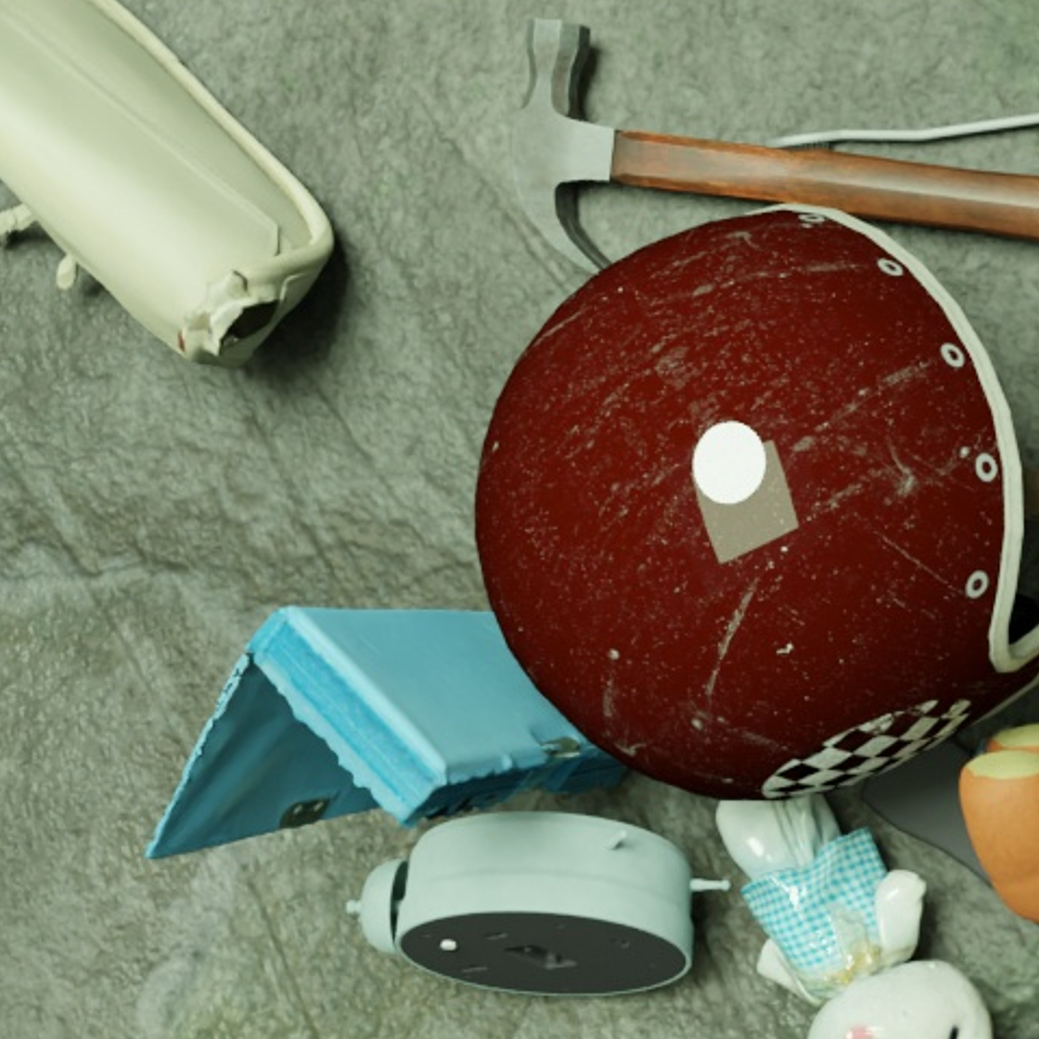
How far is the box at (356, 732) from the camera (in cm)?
79.7
